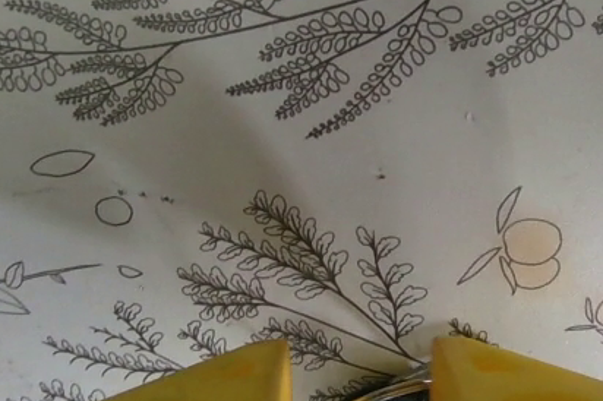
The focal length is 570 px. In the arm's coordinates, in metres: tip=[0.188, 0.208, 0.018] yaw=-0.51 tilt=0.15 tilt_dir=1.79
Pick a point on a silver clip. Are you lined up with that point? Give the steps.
Silver clip: at (417, 381)
Spot straight below the gripper: (366, 337)
Gap right in the picture: about 0.009 m
Gap up in the picture: about -0.009 m
Picture right, in the arm's axes = (cos(yaw), sin(yaw)) = (cos(-0.51), sin(-0.51)) = (0.873, -0.488)
Picture up, in the arm's axes = (-sin(yaw), cos(yaw)) = (0.488, 0.873)
Move = gap right * picture right + gap up * picture up = 0.009 * (0.873, -0.488) + (-0.009) * (0.488, 0.873) = (0.003, -0.012) m
Target = tip + move = (0.188, 0.208) + (0.003, -0.012) = (0.191, 0.196) m
Length of the move = sqrt(0.003^2 + (-0.012)^2) = 0.012 m
Lined up (within 0.02 m)? 0.012 < 0.02, so yes
